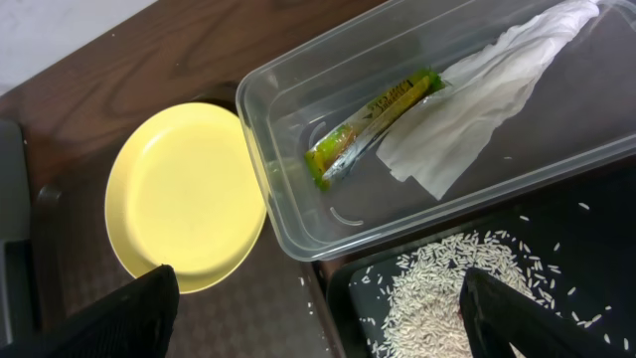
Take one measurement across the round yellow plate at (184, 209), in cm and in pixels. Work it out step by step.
Physical size: about 18.4 cm
Edges: (155, 115), (206, 287)
Size in pixels = sqrt((206 - 155)^2 + (287 - 115)^2) = 179 px
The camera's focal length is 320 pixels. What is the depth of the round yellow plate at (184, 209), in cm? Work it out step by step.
Distance = focal length * physical size / size in pixels = 320 * 18.4 / 179 = 32.9 cm
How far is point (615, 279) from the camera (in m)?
0.226
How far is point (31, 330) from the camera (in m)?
0.348
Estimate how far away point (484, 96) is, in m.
0.254
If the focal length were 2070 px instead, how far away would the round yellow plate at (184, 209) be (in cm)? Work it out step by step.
Distance = focal length * physical size / size in pixels = 2070 * 18.4 / 179 = 212.8 cm
